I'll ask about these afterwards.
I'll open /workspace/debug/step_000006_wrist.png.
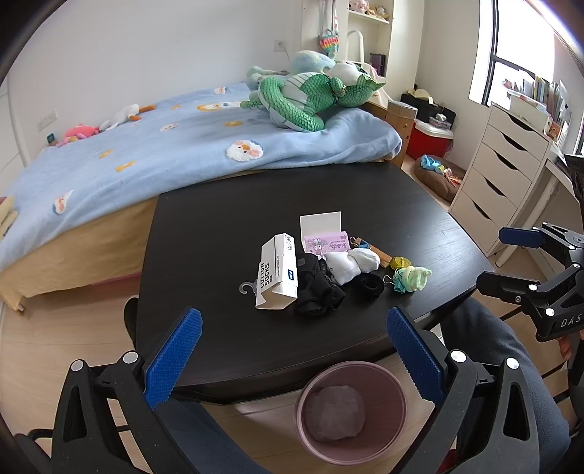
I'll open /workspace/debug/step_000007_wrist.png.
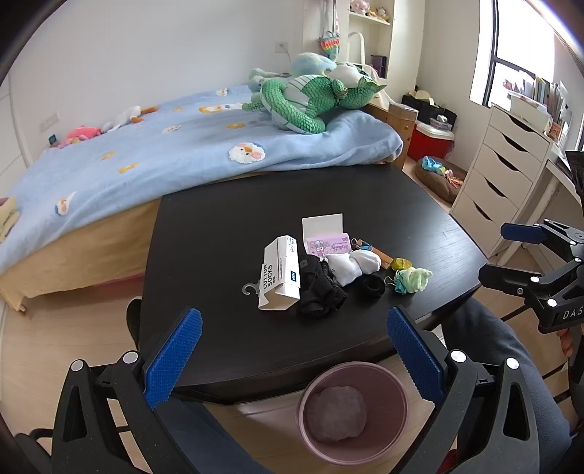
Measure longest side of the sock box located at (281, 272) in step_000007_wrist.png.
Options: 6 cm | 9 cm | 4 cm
9 cm
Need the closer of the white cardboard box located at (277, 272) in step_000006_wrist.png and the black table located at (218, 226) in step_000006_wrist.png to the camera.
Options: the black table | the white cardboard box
the white cardboard box
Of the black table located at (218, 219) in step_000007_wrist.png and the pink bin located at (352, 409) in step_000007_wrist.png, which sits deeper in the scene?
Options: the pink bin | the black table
the pink bin
